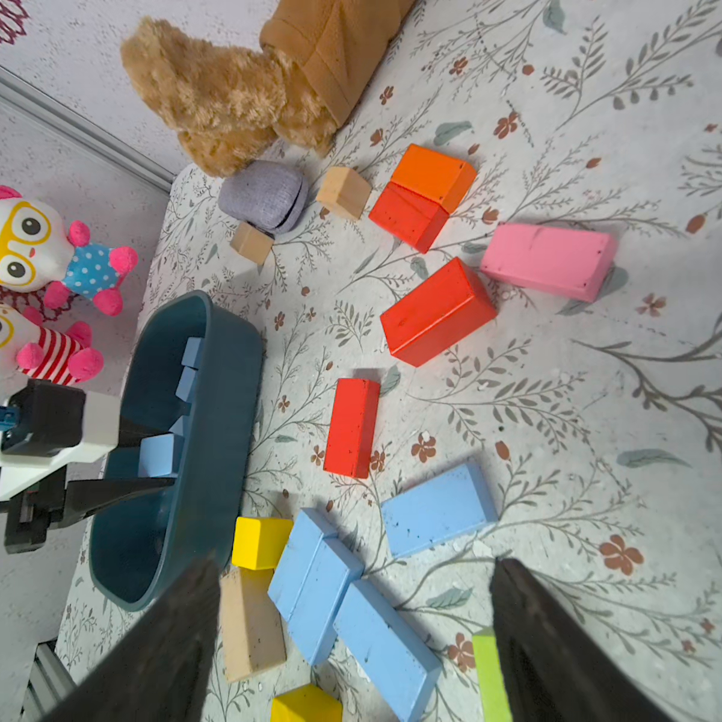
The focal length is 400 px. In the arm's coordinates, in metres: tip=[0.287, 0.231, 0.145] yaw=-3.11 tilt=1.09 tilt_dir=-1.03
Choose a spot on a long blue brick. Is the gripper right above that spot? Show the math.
Long blue brick: at (387, 650)
Going straight down, the gripper lands at: (557, 567)
Offset right in the picture ≈ -0.088 m
Offset up in the picture ≈ -0.039 m
Picture right, in the arm's axes = (cos(yaw), sin(yaw)) = (cos(-3.11), sin(-3.11)) = (-1.000, -0.032)
Picture up, in the arm's axes = (-sin(yaw), cos(yaw)) = (0.032, -1.000)
Move = offset right · picture right + offset up · picture up = -0.088 · (-1.000, -0.032) + (-0.039) · (0.032, -1.000) = (0.087, 0.042) m
Goal = tip + move = (0.287, 0.231) + (0.087, 0.042) = (0.374, 0.273) m
Length of the move = √(0.087² + 0.042²) = 0.097 m
Lined up (within 0.02 m)? 0.097 ≥ 0.02, so no
